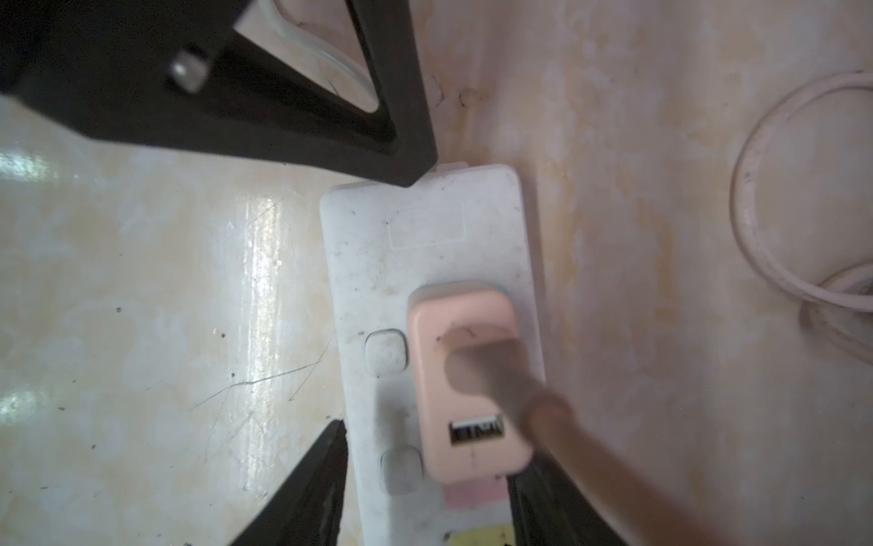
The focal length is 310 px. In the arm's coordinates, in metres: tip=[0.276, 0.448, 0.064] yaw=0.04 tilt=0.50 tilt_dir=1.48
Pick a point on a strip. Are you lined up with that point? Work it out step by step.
Strip: at (425, 226)
Spot straight below the gripper: (416, 404)
Gap right in the picture: about 0.003 m
Gap up in the picture: about 0.062 m
Picture right, in the arm's axes = (cos(yaw), sin(yaw)) = (cos(0.04), sin(0.04)) = (0.999, 0.040)
Picture up, in the arm's axes = (-sin(yaw), cos(yaw)) = (-0.040, 0.999)
Move = gap right * picture right + gap up * picture up = 0.003 * (0.999, 0.040) + 0.062 * (-0.040, 0.999) = (0.001, 0.062) m
New position = tip + move = (0.276, 0.448) + (0.001, 0.062) = (0.277, 0.510) m
Length of the move = sqrt(0.001^2 + 0.062^2) = 0.062 m
Lined up (within 0.02 m)? 0.062 >= 0.02, so no
